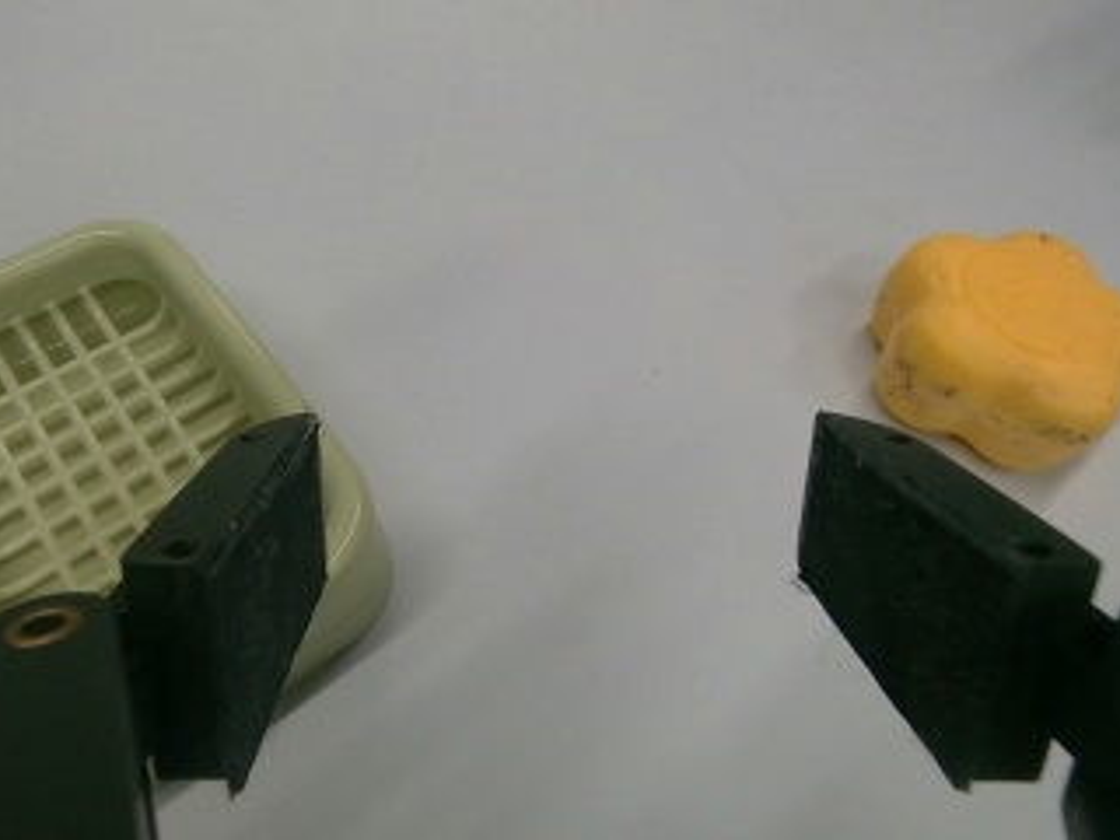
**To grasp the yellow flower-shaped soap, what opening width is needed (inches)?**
Around 2.4 in across.

